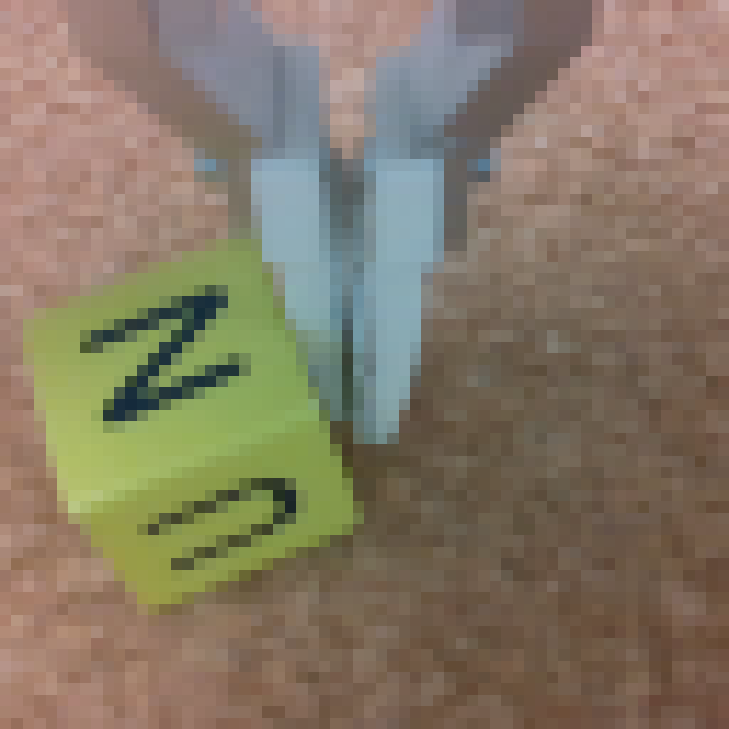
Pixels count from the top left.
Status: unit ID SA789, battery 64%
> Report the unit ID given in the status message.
The unit ID is SA789.
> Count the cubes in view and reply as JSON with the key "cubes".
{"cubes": 1}
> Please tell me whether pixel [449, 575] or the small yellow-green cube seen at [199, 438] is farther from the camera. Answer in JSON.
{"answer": "pixel [449, 575]"}
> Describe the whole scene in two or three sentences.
A gripper with two pale, tapered fingers reaches down from the top of the view, its fingers nearly closed. Just to the left of the fingertips is a yellow-green cube with dark letters on its visible faces. Both are seen against a speckled brown surface, which is darker towards the lower right.
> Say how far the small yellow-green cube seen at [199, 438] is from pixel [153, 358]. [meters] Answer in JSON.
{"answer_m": 0.013}
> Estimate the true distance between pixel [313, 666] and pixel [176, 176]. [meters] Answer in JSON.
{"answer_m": 0.097}
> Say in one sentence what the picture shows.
The picture shows a nearly closed two-fingered gripper beside a lettered yellow-green cube on a speckled brown surface.
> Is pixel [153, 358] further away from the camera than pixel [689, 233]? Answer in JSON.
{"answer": false}
